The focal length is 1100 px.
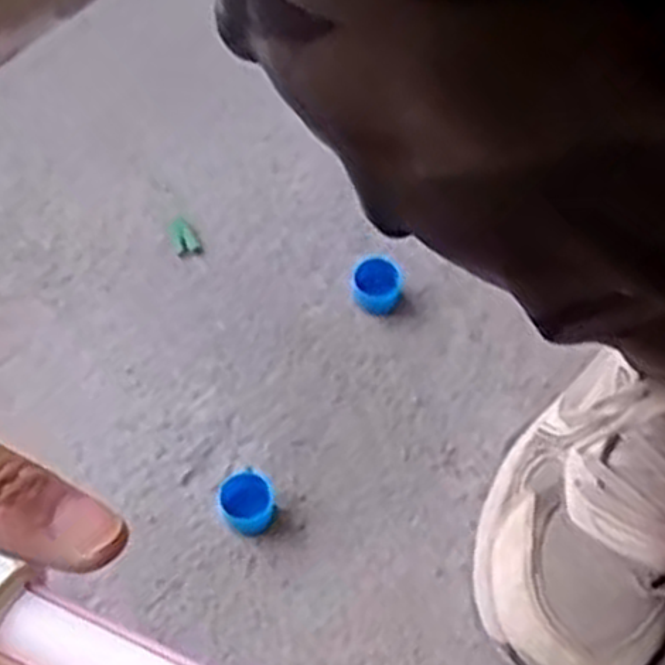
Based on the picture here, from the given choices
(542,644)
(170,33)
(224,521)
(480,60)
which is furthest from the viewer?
(170,33)

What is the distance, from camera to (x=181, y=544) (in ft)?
1.884

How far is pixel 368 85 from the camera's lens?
222mm

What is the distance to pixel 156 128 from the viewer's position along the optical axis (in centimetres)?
73.6

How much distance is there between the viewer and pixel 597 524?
20.50 inches

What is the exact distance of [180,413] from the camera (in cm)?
61.8

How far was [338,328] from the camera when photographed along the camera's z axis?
654 millimetres

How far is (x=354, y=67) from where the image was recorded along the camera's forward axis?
0.218 metres

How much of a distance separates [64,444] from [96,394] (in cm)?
3.6

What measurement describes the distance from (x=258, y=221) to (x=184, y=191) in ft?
0.168

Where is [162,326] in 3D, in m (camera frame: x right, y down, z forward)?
(-0.099, -0.003, 0.649)

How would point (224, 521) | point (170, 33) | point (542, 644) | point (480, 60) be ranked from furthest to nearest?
point (170, 33), point (224, 521), point (542, 644), point (480, 60)

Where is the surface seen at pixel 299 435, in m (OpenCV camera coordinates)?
(-0.018, 0.057, 0.612)

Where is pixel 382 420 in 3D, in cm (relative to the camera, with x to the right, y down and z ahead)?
(2.8, 5.0, 62.1)

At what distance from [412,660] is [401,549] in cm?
6.0

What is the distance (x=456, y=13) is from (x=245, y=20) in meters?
0.051

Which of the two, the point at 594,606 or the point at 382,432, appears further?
the point at 382,432

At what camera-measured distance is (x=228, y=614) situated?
1.816 ft

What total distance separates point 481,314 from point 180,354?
0.180 meters

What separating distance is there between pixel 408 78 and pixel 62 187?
0.527 meters

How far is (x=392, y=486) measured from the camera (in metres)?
0.598

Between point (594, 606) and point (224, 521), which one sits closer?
point (594, 606)

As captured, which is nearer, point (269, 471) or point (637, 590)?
point (637, 590)
